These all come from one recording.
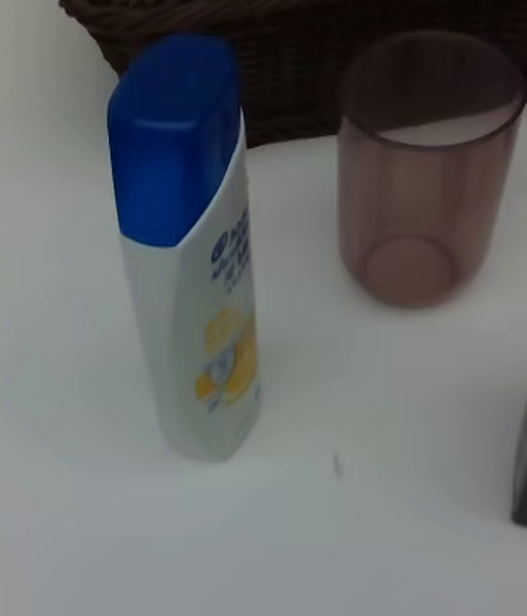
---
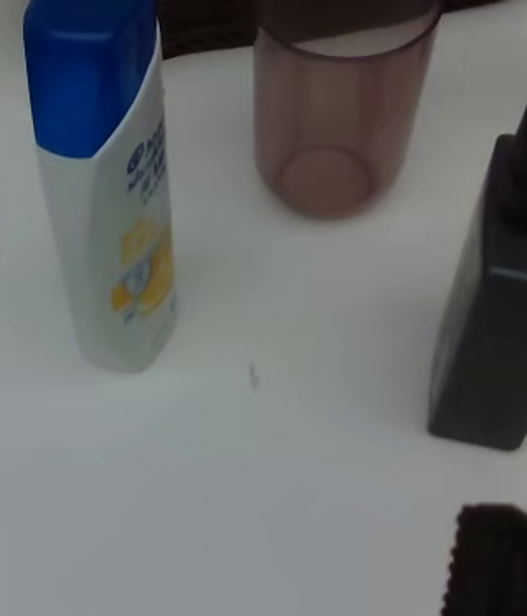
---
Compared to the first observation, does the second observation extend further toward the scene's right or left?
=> right
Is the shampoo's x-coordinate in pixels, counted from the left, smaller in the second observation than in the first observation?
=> yes
